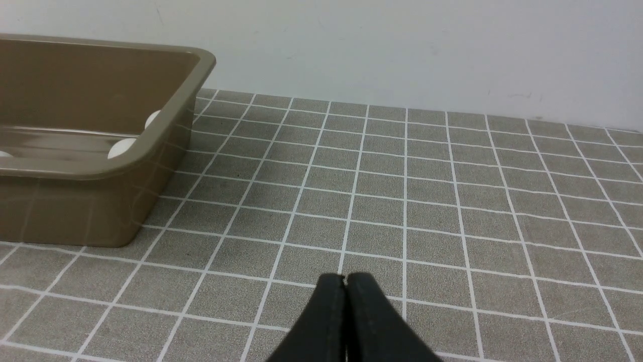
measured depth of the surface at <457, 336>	30.5 cm
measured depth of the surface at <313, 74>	58.2 cm
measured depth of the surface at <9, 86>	46.6 cm
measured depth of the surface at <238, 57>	58.1 cm
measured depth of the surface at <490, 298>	33.3 cm
